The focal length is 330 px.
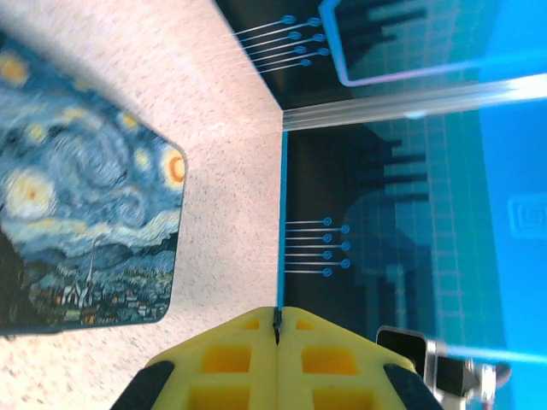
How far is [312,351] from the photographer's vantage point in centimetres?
7.0

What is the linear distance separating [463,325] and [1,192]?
694 millimetres

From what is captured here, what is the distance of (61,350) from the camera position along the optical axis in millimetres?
237

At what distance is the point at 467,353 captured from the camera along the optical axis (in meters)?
0.590

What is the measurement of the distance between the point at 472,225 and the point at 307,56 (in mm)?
453

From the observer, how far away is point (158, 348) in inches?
13.08

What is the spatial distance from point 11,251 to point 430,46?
664 mm

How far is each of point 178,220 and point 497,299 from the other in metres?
0.610

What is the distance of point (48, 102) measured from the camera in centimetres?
15.9

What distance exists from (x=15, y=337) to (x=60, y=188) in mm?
119

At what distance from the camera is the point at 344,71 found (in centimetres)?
66.0

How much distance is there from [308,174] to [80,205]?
641 millimetres

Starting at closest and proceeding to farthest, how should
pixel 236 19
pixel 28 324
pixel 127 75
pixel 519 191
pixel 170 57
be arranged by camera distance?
pixel 28 324
pixel 127 75
pixel 170 57
pixel 236 19
pixel 519 191

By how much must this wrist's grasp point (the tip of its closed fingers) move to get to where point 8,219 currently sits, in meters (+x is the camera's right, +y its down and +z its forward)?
(-0.115, -0.028, 0.047)

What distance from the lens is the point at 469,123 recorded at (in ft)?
2.248

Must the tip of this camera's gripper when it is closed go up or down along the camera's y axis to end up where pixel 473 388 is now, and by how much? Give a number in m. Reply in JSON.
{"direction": "down", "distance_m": 0.080}

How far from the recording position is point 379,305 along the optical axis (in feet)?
2.162

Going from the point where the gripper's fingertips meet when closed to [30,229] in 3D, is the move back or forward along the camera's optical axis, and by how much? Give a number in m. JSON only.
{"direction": "forward", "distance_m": 0.055}

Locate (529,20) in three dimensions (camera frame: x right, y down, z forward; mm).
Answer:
(406, -291, 524)

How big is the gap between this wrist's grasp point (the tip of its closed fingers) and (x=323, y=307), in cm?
63.5

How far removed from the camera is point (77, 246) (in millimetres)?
170

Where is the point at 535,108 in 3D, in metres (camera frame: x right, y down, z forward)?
(0.516, -0.188, 0.648)

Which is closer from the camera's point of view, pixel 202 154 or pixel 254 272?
pixel 202 154

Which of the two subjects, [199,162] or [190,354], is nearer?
[190,354]

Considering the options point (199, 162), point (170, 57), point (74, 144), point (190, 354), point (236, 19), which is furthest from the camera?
point (236, 19)

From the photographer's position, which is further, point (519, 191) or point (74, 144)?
point (519, 191)

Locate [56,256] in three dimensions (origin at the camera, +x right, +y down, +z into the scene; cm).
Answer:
(-10.5, 2.5, 16.0)
